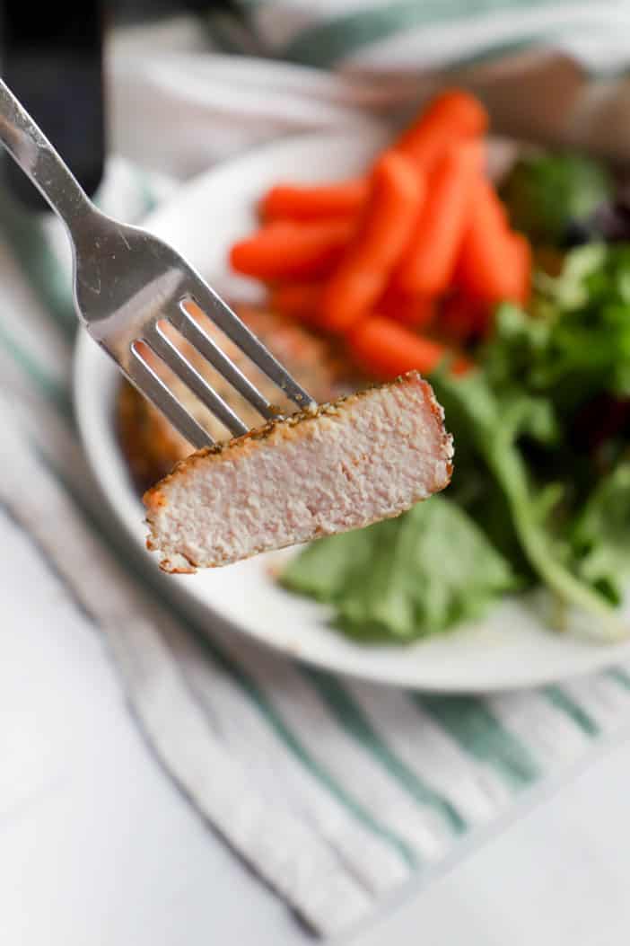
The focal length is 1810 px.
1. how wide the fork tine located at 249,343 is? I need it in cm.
The width of the fork tine located at 249,343 is 0.3 cm.
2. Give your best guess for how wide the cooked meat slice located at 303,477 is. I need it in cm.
The cooked meat slice located at 303,477 is approximately 2.1 cm in width.
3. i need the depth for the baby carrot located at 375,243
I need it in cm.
The distance from the camera to the baby carrot located at 375,243 is 48.8 cm.
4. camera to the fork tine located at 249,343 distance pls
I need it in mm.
The fork tine located at 249,343 appears at a camera distance of 318 mm.
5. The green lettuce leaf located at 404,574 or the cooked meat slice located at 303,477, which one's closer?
Comparing the cooked meat slice located at 303,477 and the green lettuce leaf located at 404,574, the smaller distance from the camera belongs to the cooked meat slice.
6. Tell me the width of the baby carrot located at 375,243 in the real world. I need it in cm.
The baby carrot located at 375,243 is roughly 1.3 cm across.
